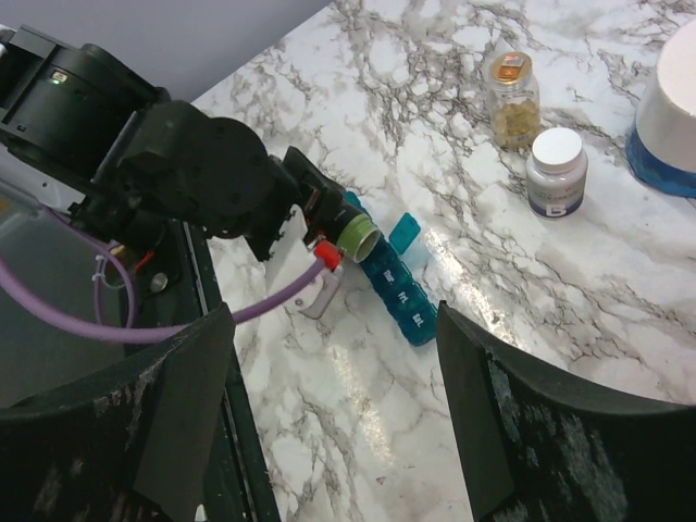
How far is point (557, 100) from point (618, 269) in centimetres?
21.0

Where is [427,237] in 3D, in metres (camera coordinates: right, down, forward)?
(0.084, -0.028, 0.470)

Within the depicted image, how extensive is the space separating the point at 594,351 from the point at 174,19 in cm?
75.2

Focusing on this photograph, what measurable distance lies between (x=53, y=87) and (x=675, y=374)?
0.484 metres

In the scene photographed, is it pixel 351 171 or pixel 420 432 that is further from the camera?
pixel 351 171

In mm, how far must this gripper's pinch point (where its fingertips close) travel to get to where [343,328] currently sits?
320

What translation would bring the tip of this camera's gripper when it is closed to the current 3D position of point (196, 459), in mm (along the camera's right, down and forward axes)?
(-35, 32, -37)

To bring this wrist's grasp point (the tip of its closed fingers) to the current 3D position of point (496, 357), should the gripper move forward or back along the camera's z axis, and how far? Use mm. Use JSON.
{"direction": "back", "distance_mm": 53}

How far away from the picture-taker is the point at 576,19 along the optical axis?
1.672ft

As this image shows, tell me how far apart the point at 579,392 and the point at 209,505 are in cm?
47.3

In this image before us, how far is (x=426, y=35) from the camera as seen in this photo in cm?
59.8

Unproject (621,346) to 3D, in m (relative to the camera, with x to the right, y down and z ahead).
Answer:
(0.228, 0.070, 0.357)

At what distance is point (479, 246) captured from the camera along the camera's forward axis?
0.443m

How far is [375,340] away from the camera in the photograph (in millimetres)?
444

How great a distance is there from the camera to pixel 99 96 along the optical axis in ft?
0.867

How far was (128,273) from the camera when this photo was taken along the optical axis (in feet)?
2.053

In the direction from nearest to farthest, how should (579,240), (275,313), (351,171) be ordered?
(579,240) < (275,313) < (351,171)

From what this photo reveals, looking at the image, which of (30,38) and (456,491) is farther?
(456,491)

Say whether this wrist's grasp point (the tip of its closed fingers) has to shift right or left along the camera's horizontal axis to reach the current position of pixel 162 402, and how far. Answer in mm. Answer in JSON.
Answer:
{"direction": "left", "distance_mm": 35}

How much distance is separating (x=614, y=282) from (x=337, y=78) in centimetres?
46.4

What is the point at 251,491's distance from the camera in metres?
0.437

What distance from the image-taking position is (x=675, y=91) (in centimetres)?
31.7

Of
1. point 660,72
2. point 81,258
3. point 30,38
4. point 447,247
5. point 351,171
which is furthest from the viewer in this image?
point 81,258

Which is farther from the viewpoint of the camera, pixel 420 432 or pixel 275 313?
pixel 275 313

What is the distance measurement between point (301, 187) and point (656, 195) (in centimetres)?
32.9

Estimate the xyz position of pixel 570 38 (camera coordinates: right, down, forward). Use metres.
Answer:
(0.261, -0.267, 0.502)

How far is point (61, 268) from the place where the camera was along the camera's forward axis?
0.707 meters
